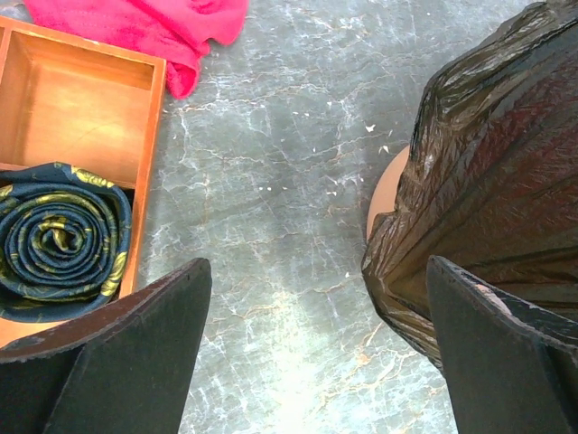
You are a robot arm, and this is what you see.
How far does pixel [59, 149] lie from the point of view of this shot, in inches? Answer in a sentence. From the lens, pixel [59, 149] is about 11.3 in away.
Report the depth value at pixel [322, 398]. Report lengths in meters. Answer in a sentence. The camera is separated from pixel [322, 398] by 0.331 m.
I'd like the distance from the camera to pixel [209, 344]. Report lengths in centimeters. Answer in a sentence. Relative to the camera, pixel [209, 344] sits at a depth of 30.9 cm.
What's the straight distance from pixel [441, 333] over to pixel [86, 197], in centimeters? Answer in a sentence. Going straight from pixel [441, 333] to pixel [86, 197] covers 22.1 cm.
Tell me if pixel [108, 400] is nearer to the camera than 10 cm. Yes
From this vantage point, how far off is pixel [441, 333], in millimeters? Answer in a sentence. Pixel [441, 333] is at a depth of 126 mm.
